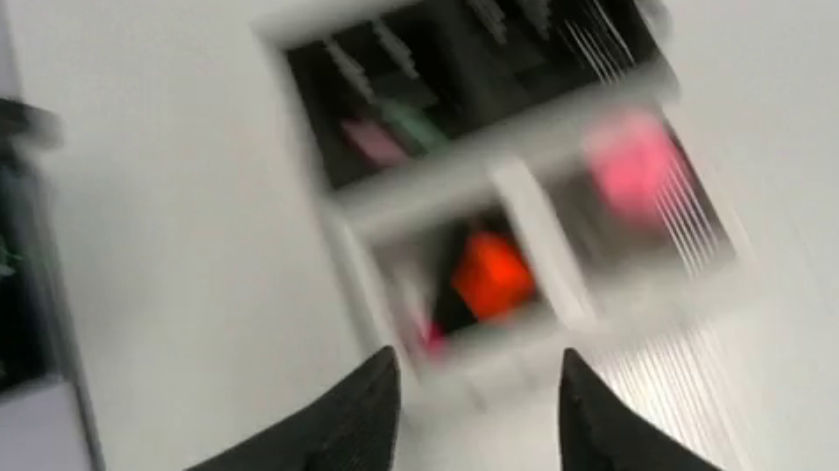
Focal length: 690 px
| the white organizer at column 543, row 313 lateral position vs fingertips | 2.3 centimeters to the right |
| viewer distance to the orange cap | 35.3 centimeters |
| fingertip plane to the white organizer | 12.7 centimeters |
